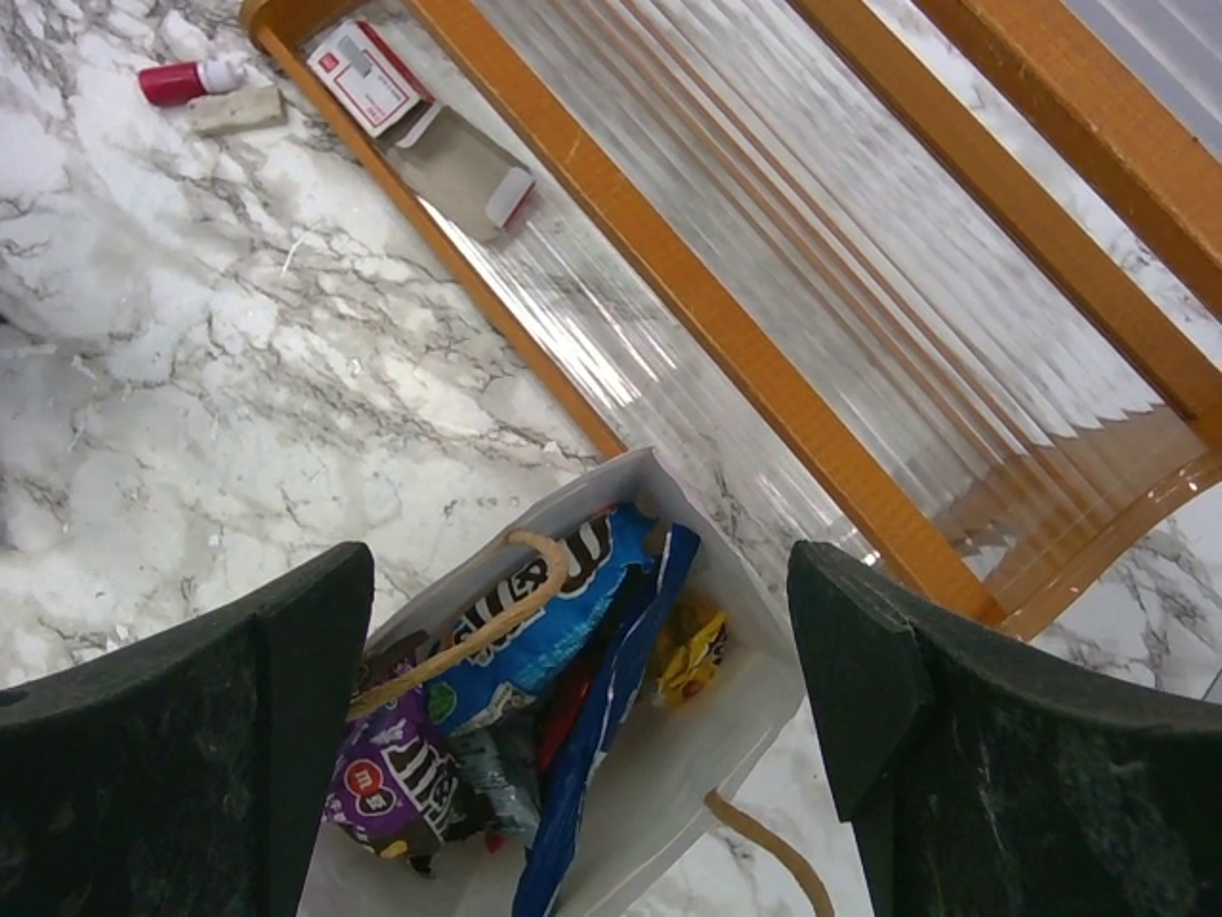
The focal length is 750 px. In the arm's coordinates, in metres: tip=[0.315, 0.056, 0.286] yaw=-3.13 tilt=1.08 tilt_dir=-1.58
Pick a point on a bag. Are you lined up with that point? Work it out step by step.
Bag: pixel (755, 734)
Where the gripper would land if lowered straight down: (580, 579)
Error right in the picture ≈ 0.053 m
Error up in the picture ≈ -0.049 m
Picture right, in the arm's axes = (cos(yaw), sin(yaw)) = (cos(-3.13), sin(-3.13)) = (-1.000, -0.012)
Picture up, in the arm's axes = (-sin(yaw), cos(yaw)) = (0.012, -1.000)
Move = error right · picture right + error up · picture up = 0.053 · (-1.000, -0.012) + (-0.049) · (0.012, -1.000) = (-0.054, 0.048) m
Goal = tip + move = (0.315, 0.056) + (-0.054, 0.048) = (0.261, 0.104) m
Length of the move = √((-0.054)² + 0.048²) = 0.072 m
Lined up (within 0.02 m)? 0.072 ≥ 0.02, so no
